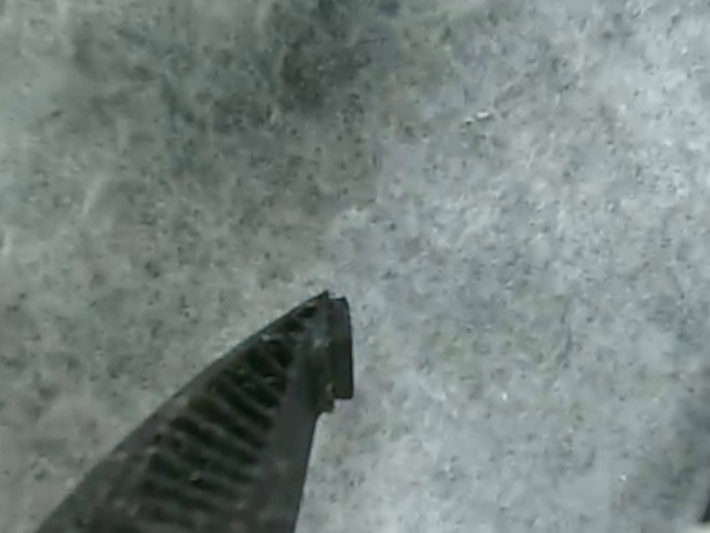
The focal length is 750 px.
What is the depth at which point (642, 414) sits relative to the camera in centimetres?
14.9

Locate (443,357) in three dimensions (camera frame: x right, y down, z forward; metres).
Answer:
(0.017, 0.018, 0.148)

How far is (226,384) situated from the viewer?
0.11m

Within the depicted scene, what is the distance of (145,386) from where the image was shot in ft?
0.49

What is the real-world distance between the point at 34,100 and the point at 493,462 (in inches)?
4.36

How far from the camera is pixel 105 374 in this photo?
15.0 centimetres

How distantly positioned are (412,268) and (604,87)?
49 mm

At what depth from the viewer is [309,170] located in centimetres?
13.9

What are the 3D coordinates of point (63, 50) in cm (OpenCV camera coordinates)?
(-5.2, -3.8, 13.5)

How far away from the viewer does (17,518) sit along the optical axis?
0.519 feet

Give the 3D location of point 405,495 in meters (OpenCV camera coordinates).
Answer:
(0.010, 0.046, 0.155)

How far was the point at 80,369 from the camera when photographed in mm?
150

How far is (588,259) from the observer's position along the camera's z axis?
0.466 ft

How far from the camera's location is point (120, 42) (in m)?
0.14

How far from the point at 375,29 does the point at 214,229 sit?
48 millimetres

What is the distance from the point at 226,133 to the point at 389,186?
0.03m

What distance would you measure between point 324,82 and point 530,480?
8.9 centimetres

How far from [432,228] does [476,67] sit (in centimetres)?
3.1
